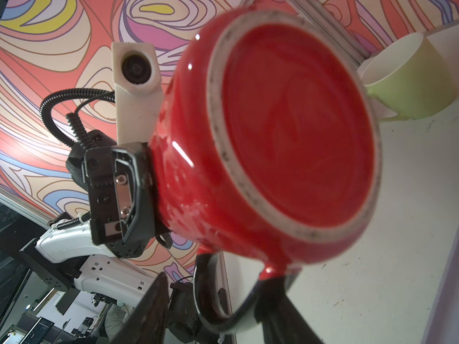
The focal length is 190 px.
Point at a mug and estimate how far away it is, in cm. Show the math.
Position in the image: (407, 78)
Edges: (391, 44), (424, 117)
Span in the image = √((424 - 391)² + (117 - 44)²) = 80 px
True span ≈ 12.3 cm
Distance = focal length × true span / span in the image = 190 × 12.3 / 80 = 29.2 cm
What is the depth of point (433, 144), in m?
0.277
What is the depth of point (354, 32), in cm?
55.7
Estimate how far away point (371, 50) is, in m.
0.565
